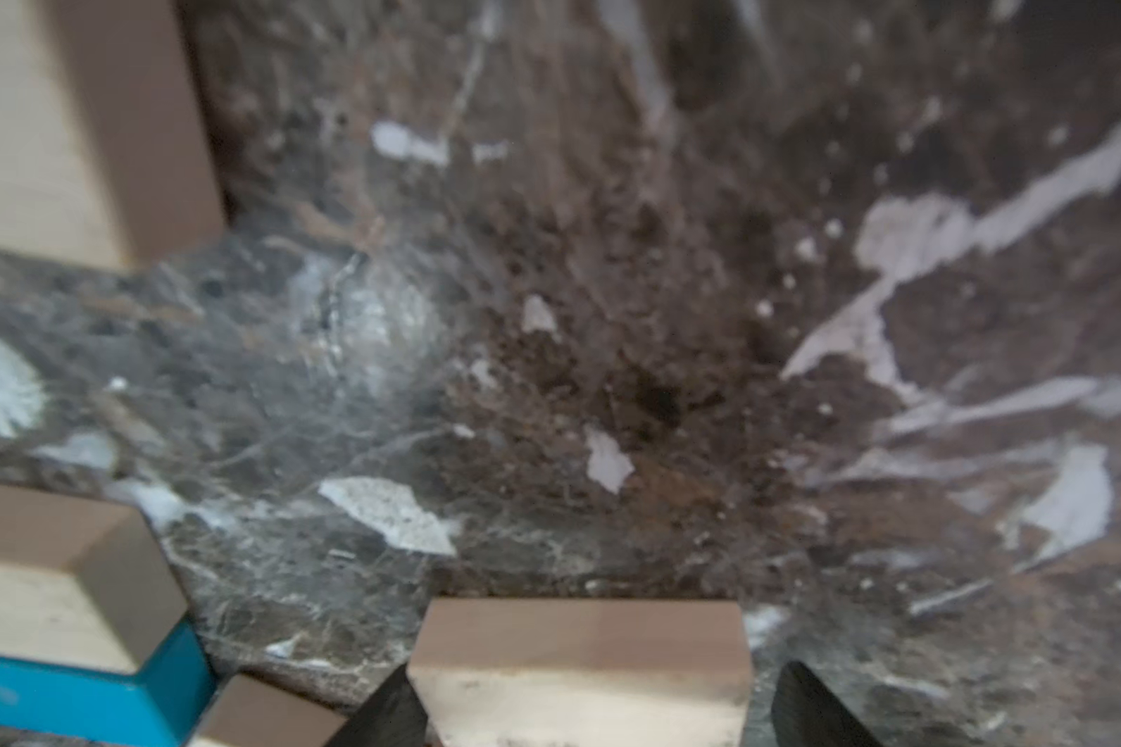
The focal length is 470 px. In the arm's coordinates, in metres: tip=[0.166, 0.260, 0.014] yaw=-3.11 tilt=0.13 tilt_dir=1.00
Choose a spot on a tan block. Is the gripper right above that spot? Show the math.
Tan block: pixel (578, 679)
Where the gripper would land: (600, 692)
Error right in the image ≈ -0.003 m
Error up in the image ≈ 0.016 m
Image right, in the arm's axes = (cos(yaw), sin(yaw)) = (cos(-3.11), sin(-3.11)) = (-1.000, -0.032)
Image up, in the arm's axes = (-sin(yaw), cos(yaw)) = (0.032, -1.000)
Move = error right * image right + error up * image up = -0.003 * (-1.000, -0.032) + 0.016 * (0.032, -1.000) = (0.004, -0.016) m
Goal = tip + move = (0.166, 0.260) + (0.004, -0.016) = (0.170, 0.244) m
Distance to move = sqrt(0.004^2 + (-0.016)^2) = 0.016 m
Lined up (within 0.02 m)? 0.016 < 0.02, so yes
